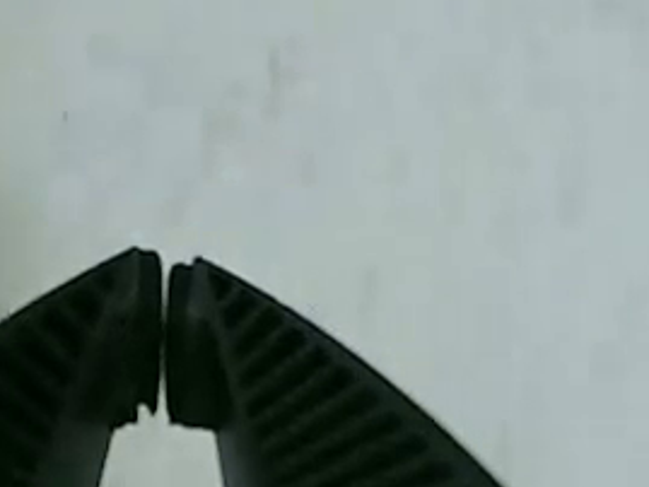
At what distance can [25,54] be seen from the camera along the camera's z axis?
0.597 feet

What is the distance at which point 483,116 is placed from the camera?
0.206m

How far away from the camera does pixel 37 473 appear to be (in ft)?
0.311

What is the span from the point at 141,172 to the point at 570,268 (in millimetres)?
79

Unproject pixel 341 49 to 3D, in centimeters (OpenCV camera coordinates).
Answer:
(0.3, -3.6, 20.0)

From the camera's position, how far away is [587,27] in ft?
0.716

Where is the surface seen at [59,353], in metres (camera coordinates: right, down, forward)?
(-0.026, 0.011, 0.109)

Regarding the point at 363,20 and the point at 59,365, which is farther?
the point at 363,20

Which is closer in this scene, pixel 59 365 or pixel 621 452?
pixel 59 365

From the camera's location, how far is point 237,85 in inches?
7.58

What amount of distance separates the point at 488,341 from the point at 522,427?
0.59 inches

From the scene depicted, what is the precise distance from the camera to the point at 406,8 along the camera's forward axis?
0.207 m

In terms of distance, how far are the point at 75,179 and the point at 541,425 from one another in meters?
0.089

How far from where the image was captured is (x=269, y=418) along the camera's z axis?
0.336ft

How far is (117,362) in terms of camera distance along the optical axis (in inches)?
4.51

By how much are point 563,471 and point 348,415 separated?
3.99 inches

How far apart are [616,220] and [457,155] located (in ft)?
0.104

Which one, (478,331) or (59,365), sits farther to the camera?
(478,331)

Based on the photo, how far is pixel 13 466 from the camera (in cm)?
9.5

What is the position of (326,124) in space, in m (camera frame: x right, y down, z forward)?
(0.001, -0.021, 0.196)
